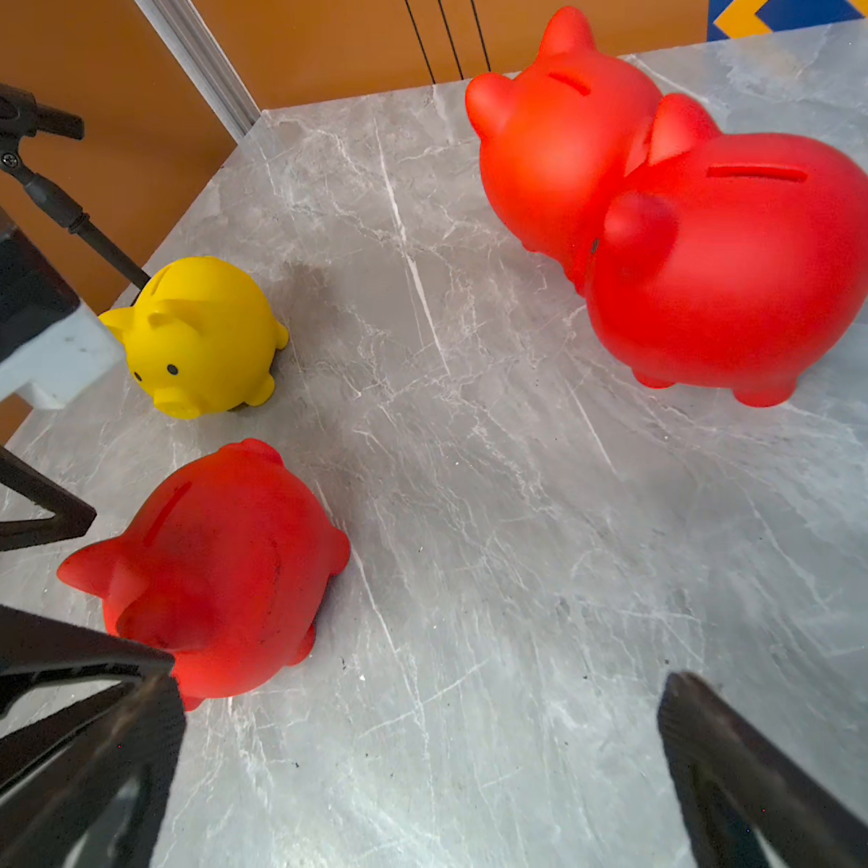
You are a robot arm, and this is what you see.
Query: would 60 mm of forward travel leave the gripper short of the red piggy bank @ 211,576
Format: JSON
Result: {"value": true}
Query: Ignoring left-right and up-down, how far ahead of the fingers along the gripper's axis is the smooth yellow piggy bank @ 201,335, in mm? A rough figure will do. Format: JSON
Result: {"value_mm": 257}
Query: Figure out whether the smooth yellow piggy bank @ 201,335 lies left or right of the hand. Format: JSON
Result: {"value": "left"}
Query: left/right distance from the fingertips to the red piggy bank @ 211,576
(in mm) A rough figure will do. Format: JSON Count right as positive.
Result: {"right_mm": -94}
